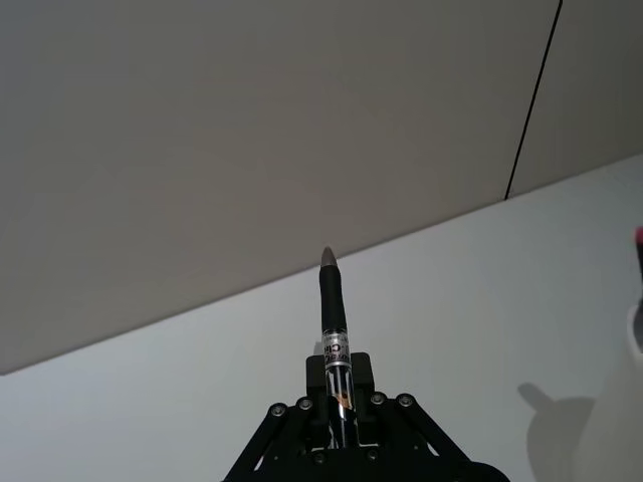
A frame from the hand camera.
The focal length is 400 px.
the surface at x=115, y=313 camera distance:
30.6 cm
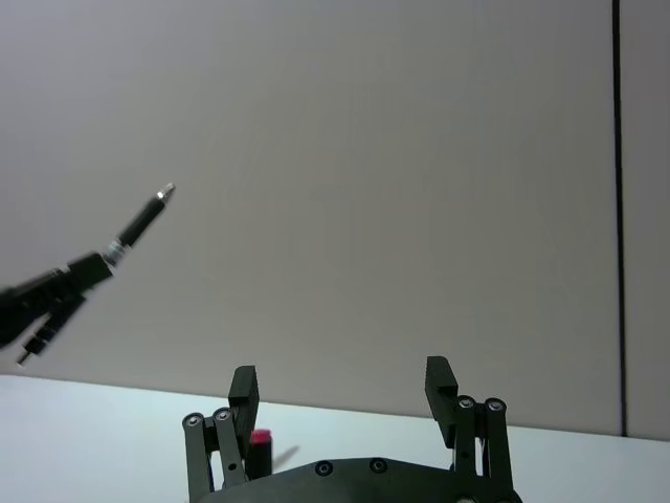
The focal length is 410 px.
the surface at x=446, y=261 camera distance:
36.8 cm
